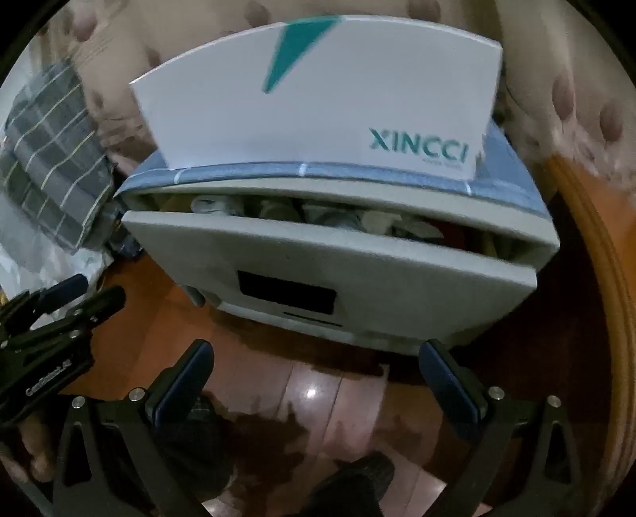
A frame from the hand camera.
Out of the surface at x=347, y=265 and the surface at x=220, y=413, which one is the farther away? The surface at x=220, y=413
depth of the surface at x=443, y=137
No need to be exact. 0.14m
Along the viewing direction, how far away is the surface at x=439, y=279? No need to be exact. 0.17m
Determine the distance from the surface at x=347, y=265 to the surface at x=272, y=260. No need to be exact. 0.07m
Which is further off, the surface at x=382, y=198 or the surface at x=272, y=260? The surface at x=272, y=260
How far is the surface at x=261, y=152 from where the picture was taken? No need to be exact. 0.19m
